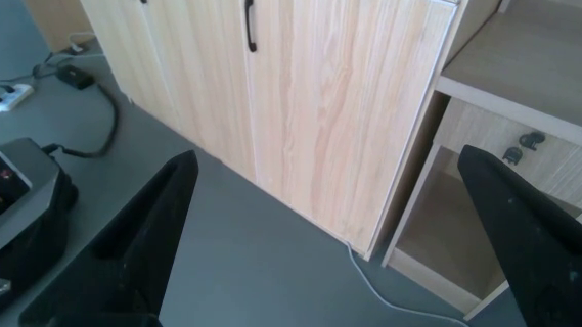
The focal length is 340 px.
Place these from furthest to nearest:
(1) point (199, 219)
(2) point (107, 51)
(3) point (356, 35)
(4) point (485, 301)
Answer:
1. (2) point (107, 51)
2. (1) point (199, 219)
3. (4) point (485, 301)
4. (3) point (356, 35)

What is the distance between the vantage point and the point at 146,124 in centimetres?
137.4

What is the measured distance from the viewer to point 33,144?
105.3 cm

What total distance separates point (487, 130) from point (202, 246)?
84.9 centimetres

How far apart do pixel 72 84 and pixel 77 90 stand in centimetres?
3.7

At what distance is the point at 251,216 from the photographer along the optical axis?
44.69 inches

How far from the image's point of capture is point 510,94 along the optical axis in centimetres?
54.0

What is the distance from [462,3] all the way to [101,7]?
42.60 inches

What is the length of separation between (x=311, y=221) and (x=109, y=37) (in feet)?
3.072

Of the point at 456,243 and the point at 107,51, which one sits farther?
the point at 107,51

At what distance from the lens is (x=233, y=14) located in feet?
2.515

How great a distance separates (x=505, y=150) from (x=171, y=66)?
92.0 centimetres

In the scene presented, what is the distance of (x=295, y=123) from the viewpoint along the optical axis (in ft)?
2.813

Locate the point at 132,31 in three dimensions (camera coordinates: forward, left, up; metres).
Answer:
(1.071, 0.496, 0.414)

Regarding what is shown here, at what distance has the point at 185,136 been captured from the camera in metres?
1.281

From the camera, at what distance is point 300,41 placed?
70.0 cm

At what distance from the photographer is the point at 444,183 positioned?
1.126 metres

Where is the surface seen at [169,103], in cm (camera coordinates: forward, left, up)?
(120.5, 43.1, 21.1)

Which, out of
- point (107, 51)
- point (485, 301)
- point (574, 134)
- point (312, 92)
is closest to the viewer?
point (574, 134)

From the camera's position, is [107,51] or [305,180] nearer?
[305,180]

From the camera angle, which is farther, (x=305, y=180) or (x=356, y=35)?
(x=305, y=180)

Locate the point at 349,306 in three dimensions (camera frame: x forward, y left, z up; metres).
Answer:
(0.971, -0.170, -0.417)

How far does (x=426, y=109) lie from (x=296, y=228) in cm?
62.7
